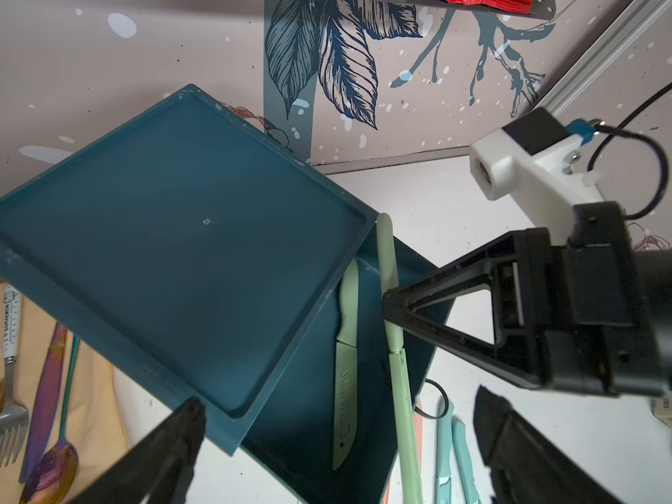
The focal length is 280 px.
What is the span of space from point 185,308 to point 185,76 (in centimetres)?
32.7

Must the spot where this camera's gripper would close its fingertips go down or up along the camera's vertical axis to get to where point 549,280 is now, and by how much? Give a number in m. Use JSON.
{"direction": "up", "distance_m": 0.037}

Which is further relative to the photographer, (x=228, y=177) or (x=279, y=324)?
(x=228, y=177)

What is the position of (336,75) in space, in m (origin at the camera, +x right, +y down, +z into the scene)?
(0.001, -0.265, 0.450)

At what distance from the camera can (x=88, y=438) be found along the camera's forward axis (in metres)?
0.300

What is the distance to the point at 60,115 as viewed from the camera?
34.9 centimetres

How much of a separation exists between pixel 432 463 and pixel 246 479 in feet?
0.779

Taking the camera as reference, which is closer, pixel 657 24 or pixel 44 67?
pixel 44 67

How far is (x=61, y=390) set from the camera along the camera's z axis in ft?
1.035

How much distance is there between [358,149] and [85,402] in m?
0.553

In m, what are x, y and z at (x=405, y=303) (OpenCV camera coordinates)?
(0.038, 0.026, 0.155)

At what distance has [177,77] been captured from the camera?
0.364 m

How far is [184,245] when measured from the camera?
7.68 inches

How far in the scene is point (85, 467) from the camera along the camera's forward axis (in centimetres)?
29.0

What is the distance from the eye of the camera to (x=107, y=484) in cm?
6.2

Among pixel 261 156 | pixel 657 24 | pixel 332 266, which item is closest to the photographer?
pixel 332 266

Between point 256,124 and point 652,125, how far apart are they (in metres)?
0.736

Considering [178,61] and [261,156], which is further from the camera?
[178,61]

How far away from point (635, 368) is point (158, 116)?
0.312 metres

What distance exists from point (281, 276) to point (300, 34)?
340mm

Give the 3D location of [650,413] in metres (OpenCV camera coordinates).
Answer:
(0.556, 0.267, 0.493)

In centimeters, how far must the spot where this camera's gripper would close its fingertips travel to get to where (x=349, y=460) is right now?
16.2

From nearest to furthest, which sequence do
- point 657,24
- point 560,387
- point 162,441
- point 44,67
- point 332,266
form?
1. point 162,441
2. point 560,387
3. point 332,266
4. point 44,67
5. point 657,24

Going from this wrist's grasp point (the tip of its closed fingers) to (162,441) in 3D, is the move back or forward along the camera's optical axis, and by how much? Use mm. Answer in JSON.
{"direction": "back", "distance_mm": 22}

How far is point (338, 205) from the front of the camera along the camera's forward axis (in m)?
0.240

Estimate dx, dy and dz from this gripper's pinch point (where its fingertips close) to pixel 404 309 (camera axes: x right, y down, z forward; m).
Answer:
(0.036, -0.020, 0.057)

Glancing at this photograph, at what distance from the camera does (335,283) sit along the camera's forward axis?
20.5cm
